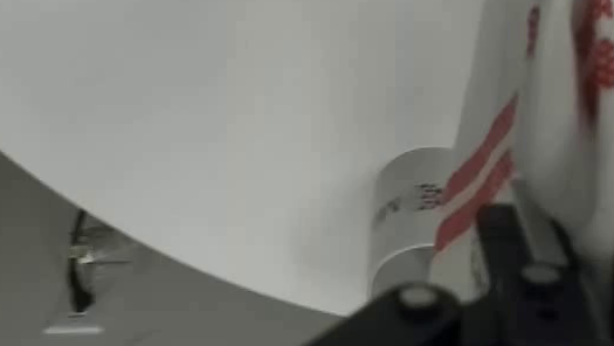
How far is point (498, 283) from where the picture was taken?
0.128m

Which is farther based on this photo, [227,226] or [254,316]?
[254,316]

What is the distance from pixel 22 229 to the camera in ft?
4.342

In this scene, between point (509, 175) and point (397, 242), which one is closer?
point (509, 175)

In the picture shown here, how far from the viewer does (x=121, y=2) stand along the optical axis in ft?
1.705

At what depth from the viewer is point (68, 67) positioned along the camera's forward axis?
55.0 cm

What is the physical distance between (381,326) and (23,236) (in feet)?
4.154

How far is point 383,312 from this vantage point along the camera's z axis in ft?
0.385

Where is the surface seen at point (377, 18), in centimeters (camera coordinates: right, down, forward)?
(4.1, -9.0, 49.5)

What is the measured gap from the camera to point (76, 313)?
1153 mm

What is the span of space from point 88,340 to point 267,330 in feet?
0.739

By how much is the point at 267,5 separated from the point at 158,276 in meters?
0.756

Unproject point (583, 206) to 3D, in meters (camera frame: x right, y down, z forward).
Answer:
(0.052, 0.006, 0.158)

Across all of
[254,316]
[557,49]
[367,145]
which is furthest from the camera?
[254,316]

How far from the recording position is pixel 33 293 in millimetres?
1208

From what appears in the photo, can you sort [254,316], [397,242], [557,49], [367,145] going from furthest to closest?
[254,316]
[367,145]
[397,242]
[557,49]

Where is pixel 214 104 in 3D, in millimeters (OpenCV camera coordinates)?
(-57, -43, 547)

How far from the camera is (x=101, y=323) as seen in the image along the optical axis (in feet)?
3.770

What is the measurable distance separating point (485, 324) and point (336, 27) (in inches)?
15.55

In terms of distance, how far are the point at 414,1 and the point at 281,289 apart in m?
0.239

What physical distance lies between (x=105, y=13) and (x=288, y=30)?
11.0 cm

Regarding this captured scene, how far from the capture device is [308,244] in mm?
594
